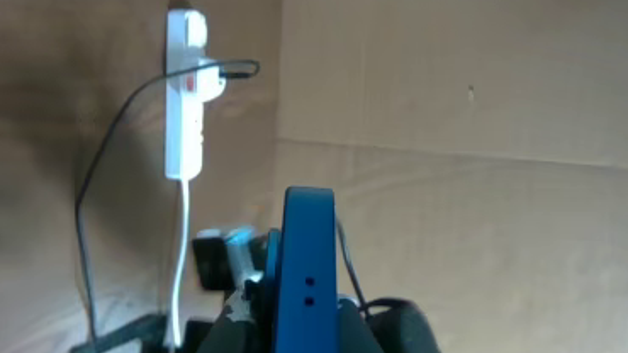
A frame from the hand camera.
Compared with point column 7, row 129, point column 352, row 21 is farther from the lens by 565 millimeters.
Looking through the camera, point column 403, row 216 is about 1022 millimeters away.
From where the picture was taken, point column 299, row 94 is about 1044 millimeters away.
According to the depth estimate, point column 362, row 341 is 78 millimeters from the camera.
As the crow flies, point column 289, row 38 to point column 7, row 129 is 676 millimeters.
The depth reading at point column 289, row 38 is 1032 millimeters.
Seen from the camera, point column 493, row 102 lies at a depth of 942 millimeters.
